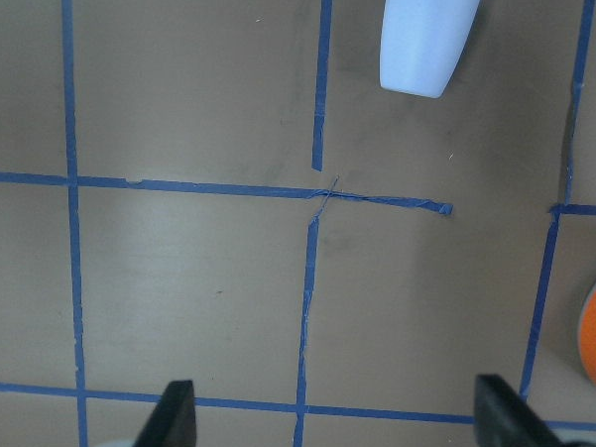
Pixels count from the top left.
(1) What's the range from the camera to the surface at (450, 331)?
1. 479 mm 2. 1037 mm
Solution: 1
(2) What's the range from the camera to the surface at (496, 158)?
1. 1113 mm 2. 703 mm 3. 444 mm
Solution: 3
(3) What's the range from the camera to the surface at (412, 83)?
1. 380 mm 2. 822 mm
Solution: 1
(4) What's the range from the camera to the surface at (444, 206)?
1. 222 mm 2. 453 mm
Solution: 2
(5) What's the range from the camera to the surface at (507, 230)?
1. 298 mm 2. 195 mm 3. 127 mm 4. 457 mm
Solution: 4
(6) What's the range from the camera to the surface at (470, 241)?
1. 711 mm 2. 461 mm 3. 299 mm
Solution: 2
